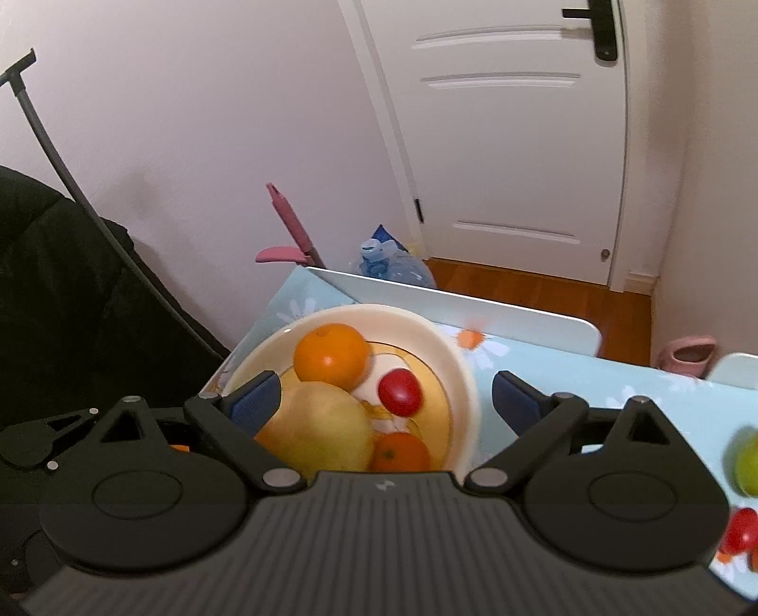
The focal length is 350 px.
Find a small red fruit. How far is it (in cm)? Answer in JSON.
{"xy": [399, 393], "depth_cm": 23.2}
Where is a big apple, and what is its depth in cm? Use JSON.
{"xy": [321, 434], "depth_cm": 17.2}
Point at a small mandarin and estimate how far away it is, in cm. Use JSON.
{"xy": [399, 452], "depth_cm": 19.5}
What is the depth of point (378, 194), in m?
1.237
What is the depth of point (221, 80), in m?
0.631
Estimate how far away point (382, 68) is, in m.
0.997
